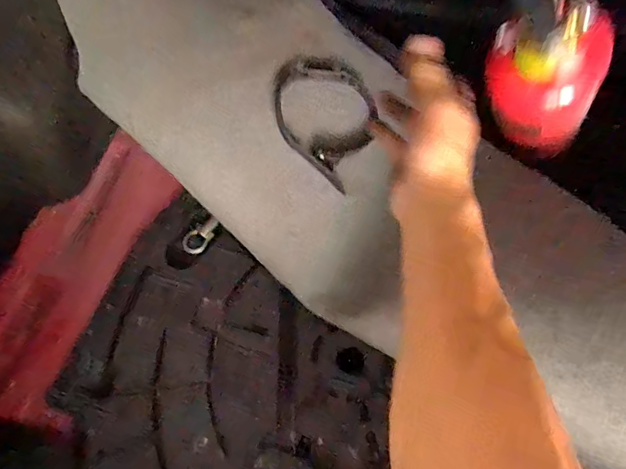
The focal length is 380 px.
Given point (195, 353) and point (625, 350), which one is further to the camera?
point (195, 353)

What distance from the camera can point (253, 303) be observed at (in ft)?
2.035

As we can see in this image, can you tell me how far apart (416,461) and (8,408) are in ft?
2.179

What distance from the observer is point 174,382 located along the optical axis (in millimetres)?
580

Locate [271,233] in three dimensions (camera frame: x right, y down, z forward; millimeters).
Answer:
(-65, -1, 592)

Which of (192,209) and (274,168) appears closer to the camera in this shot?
(274,168)

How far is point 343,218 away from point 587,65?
0.334m

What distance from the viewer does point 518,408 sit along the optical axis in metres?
0.183

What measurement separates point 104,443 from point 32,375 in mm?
188

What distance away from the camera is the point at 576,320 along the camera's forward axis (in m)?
0.392

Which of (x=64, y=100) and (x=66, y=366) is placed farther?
(x=64, y=100)

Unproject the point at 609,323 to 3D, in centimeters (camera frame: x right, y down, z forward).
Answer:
(28.7, 8.6, 37.5)

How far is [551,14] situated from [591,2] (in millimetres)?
41

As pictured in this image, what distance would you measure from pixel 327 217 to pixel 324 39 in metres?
0.302

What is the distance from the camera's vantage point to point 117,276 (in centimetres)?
65.4

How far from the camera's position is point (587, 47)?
0.360m

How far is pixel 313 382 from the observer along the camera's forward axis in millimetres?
574

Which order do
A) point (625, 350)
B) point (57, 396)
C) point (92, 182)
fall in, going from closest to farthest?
1. point (625, 350)
2. point (57, 396)
3. point (92, 182)

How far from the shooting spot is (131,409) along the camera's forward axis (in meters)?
0.559

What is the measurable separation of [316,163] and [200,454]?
45.1 centimetres

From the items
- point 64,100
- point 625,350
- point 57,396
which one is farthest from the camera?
point 64,100

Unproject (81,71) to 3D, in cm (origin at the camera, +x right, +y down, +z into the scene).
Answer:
(-36.7, -25.9, 59.9)

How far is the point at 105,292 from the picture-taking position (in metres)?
0.646
